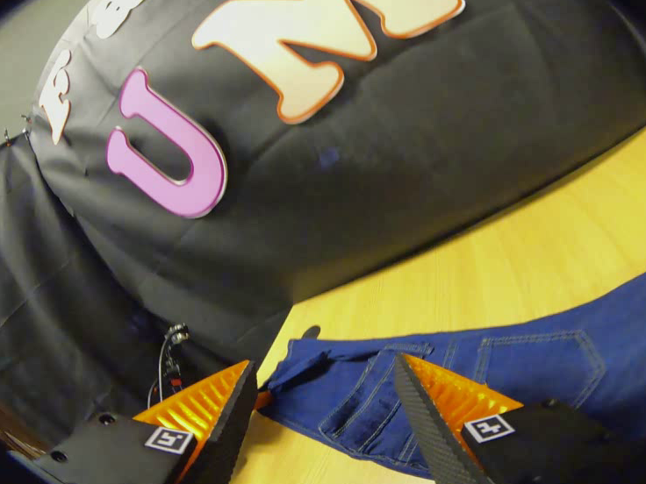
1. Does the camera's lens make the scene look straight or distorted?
It looks distorted, with the backdrop curving as it would through a wide-angle lens.
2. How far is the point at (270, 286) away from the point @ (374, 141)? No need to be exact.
42 centimeters
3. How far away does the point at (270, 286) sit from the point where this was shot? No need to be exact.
62 centimeters
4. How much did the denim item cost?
The photo can't tell me what the denim item cost.
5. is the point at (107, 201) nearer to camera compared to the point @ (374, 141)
no
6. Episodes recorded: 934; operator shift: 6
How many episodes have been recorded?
934 episodes have been recorded.
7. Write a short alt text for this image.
A two-fingered gripper reaches toward blue denim clothing on a wooden surface, with large letters on a black backdrop behind it.
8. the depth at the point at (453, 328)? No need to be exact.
32 centimeters
